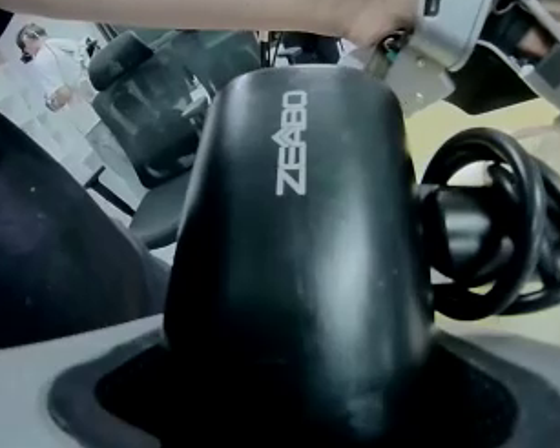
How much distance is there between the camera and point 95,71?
1030 millimetres

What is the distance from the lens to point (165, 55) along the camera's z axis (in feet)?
3.742

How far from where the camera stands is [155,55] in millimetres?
1120

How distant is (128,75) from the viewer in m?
1.116

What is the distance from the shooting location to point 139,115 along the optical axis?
1.221m
